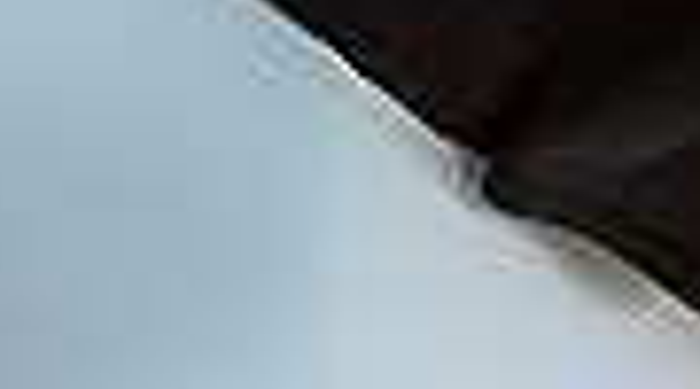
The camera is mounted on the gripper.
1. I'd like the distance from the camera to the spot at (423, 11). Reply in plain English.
The distance from the camera to the spot at (423, 11) is 35.0 centimeters.
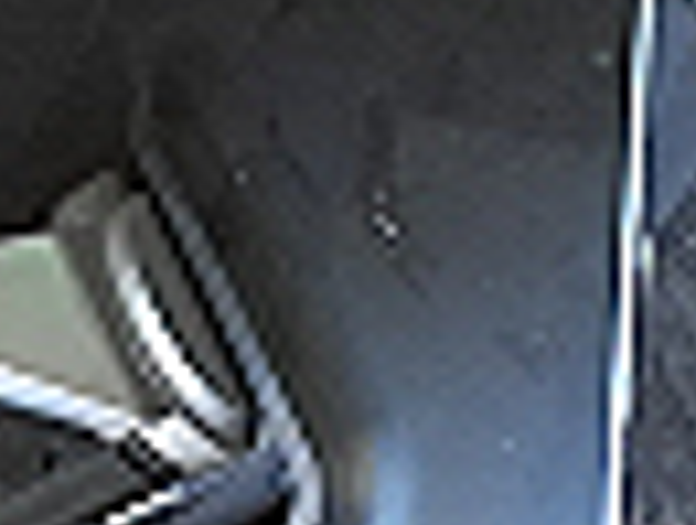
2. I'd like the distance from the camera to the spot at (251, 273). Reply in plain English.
The distance from the camera to the spot at (251, 273) is 41.0 centimeters.
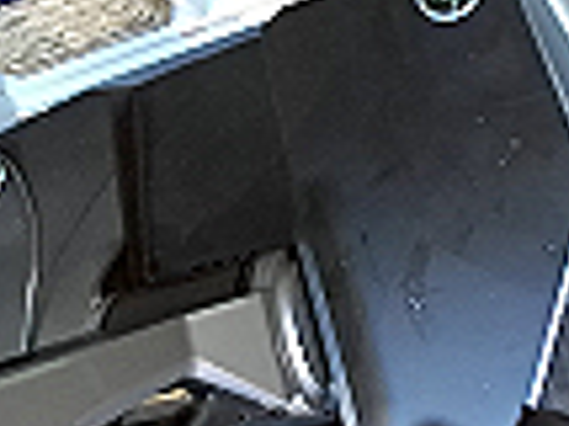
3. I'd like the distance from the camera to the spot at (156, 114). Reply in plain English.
The distance from the camera to the spot at (156, 114) is 53.8 centimeters.
